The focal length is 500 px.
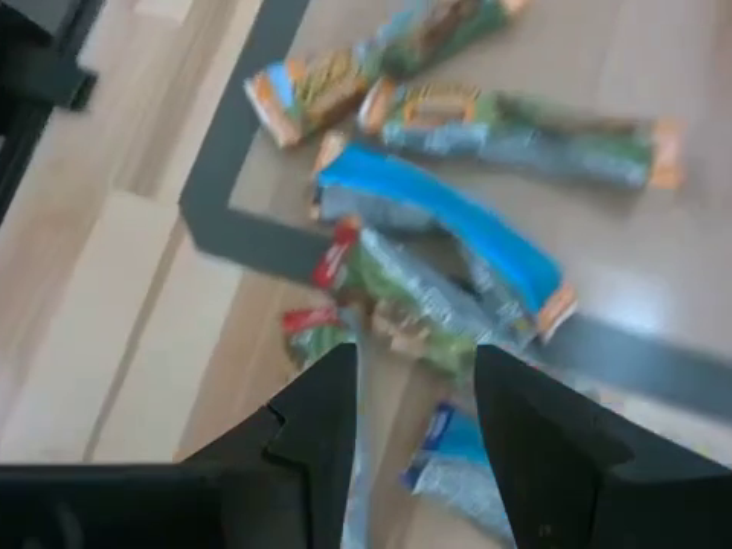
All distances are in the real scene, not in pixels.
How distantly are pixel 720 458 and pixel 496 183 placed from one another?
0.458 feet

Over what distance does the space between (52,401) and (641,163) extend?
27.9 cm

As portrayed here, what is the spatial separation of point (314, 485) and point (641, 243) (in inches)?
7.60

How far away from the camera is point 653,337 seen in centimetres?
19.8

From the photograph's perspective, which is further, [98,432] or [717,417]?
[98,432]

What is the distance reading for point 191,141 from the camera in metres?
0.251

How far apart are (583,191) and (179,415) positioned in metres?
0.205

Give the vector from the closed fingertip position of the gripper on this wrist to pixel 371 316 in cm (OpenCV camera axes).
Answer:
(-0.9, -0.2, 9.3)

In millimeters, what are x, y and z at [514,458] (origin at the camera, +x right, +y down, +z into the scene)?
(25, 31, 82)

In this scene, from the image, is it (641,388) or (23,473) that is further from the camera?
(641,388)

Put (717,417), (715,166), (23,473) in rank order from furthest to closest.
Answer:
(715,166) > (717,417) > (23,473)

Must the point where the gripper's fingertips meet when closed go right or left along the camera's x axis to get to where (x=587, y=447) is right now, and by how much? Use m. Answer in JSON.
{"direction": "right", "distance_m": 0.017}

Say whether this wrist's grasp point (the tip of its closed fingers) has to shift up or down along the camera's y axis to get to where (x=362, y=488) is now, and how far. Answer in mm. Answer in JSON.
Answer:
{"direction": "down", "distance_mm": 67}

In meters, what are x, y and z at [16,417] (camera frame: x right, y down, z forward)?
(-0.166, 0.068, 0.233)

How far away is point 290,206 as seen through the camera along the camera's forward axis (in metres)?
0.234

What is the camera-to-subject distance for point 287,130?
0.751 ft

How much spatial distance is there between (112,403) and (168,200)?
0.100 meters

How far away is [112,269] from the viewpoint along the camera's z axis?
0.242 m

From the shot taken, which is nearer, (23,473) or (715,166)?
(23,473)

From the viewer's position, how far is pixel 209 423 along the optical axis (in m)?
0.218

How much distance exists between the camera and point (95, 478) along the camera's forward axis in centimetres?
3.5

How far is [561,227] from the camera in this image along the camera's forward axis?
0.700 feet

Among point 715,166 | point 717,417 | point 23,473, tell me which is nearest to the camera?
point 23,473

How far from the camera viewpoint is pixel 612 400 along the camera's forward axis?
0.196 m

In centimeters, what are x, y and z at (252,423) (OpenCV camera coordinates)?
(-1.6, 2.1, 6.9)

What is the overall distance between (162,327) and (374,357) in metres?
0.101

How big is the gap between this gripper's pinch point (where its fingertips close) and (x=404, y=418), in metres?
0.105
